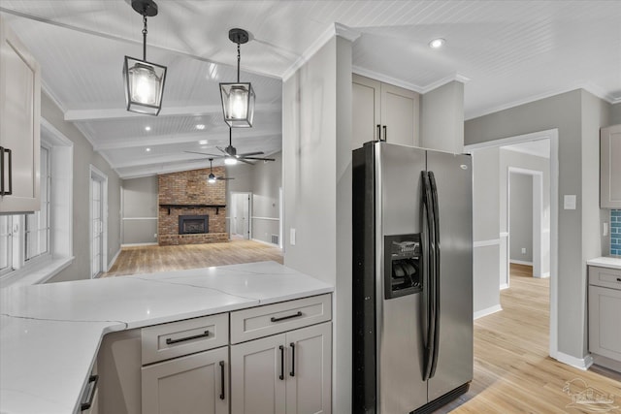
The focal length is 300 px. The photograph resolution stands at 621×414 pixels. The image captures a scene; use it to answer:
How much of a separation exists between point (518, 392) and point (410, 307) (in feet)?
4.20

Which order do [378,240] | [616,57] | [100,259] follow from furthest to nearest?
[100,259]
[616,57]
[378,240]

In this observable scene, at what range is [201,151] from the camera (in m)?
7.45

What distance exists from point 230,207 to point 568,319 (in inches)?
417

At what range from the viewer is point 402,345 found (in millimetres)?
1822

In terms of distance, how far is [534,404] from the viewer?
212 cm

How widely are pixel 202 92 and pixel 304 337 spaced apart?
2588 mm

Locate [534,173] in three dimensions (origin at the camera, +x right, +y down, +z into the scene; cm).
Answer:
(426, -65, 575)

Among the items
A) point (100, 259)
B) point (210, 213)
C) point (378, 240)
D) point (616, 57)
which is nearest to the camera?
point (378, 240)

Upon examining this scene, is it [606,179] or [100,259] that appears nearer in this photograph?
[606,179]

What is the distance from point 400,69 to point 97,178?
573cm

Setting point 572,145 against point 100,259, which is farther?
point 100,259

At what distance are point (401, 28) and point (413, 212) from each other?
1106 millimetres

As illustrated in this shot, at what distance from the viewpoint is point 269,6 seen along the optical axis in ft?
5.08

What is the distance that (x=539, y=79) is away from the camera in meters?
2.52

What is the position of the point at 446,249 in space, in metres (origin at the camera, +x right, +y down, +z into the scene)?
(0.92, 0.29, 2.04)

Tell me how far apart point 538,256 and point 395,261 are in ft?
18.2

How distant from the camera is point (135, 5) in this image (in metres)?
1.48

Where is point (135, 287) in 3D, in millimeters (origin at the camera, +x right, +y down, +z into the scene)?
(-1028, 472, 1773)

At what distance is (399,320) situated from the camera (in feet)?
5.94

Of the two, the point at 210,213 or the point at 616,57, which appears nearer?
the point at 616,57

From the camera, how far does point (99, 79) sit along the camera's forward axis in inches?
100.0

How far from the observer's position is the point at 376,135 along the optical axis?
2.31 meters
